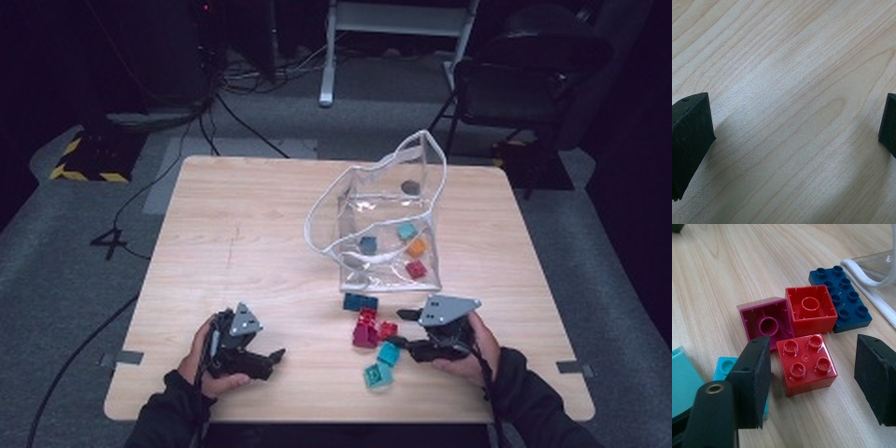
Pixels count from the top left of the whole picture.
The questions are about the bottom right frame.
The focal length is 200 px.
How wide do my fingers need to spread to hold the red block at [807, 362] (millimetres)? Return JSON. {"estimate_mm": 30}
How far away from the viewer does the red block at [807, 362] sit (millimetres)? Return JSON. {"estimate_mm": 124}
